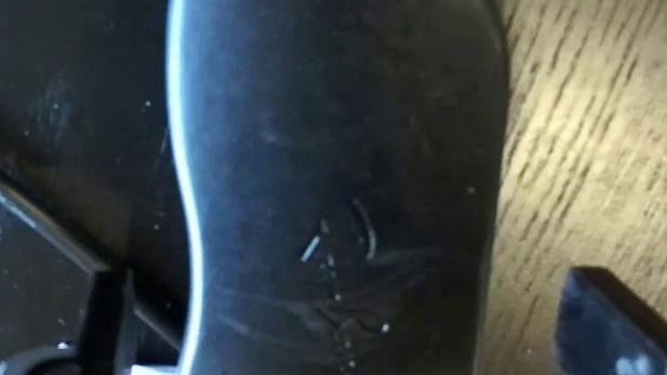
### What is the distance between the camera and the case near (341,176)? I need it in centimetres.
Roughly 16.5 centimeters

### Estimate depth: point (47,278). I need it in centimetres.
Roughly 21.6 centimeters

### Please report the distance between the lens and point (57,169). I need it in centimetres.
Roughly 20.5 centimeters

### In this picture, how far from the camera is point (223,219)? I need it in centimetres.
Roughly 16.8 centimeters

